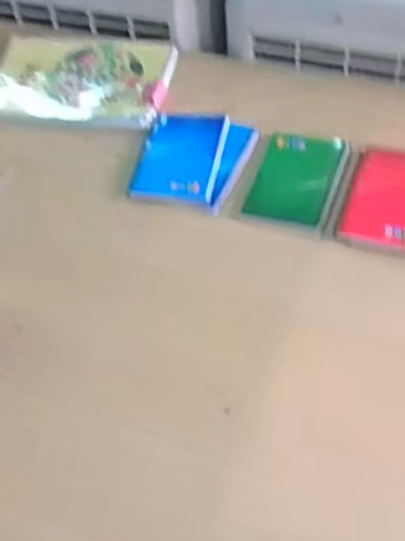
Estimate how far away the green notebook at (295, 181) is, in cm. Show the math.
Edges: (313, 137), (279, 222)
True size ≈ 9.4 cm
Size in pixels = √((313 - 279)² + (222 - 137)²) = 92 px
Focal length ≈ 740 px
Distance = focal length × true size / size in pixels = 740 × 9.4 / 92 = 75.6 cm
